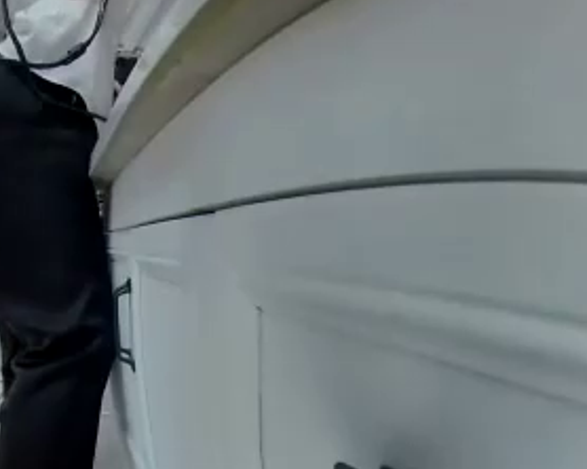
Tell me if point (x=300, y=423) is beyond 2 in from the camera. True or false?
True.

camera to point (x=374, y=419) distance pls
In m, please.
Its depth is about 0.094 m.

